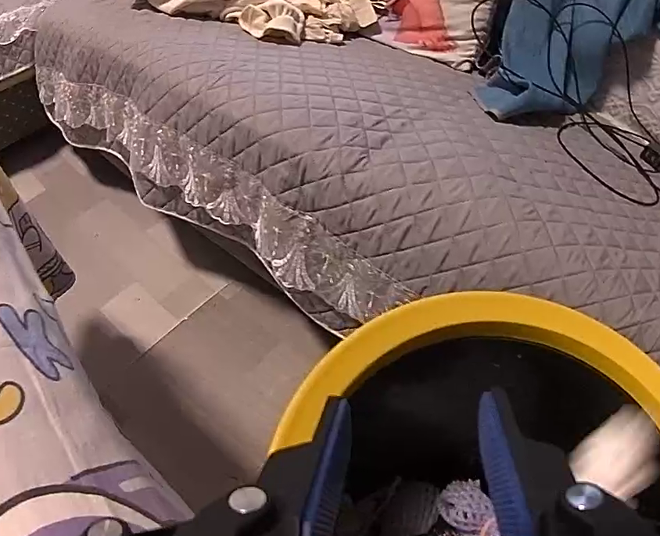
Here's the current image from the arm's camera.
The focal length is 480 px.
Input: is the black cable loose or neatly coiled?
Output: loose and tangled
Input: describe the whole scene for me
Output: A grey quilted cover with a lace-like trim is spread over a long piece of furniture, with beige fabric, a blue cloth and a loose black cable lying on it. In front is a round black container with a yellow rim, with a few soft-looking items inside and the gripper's jaws over it. On the left is a pale printed fabric, with a wood-look floor in between.
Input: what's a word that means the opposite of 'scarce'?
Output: "Abundant" is an opposite of "scarce".
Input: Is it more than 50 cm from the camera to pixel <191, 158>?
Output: Yep.
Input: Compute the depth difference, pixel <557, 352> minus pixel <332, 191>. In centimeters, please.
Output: -29.7 cm.
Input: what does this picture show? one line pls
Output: A gripper over a yellow-rimmed black container next to furniture with a grey quilted cover.
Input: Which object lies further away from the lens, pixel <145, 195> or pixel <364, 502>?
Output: Pixel <145, 195>.
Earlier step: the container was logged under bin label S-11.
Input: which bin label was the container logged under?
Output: S-11
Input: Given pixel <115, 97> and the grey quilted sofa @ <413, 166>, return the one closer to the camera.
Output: The grey quilted sofa @ <413, 166>.
